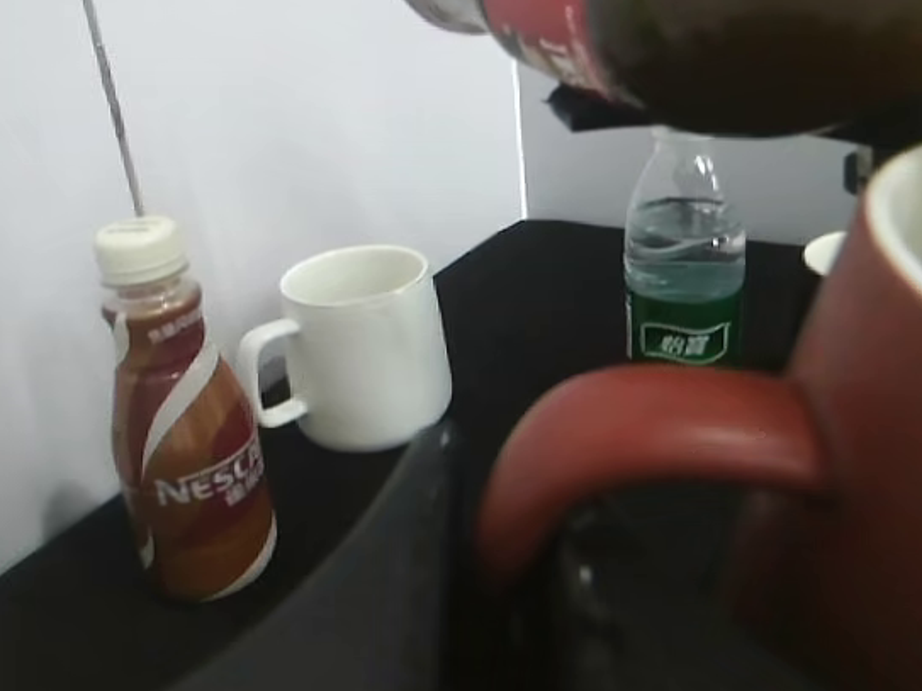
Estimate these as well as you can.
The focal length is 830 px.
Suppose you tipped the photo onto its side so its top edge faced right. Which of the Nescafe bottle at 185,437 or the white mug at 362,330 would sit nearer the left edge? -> the Nescafe bottle
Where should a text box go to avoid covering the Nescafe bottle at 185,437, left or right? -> right
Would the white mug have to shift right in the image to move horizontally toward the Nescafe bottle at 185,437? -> no
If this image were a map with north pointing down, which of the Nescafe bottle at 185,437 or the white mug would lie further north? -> the Nescafe bottle
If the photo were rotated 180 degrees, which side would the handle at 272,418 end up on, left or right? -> right
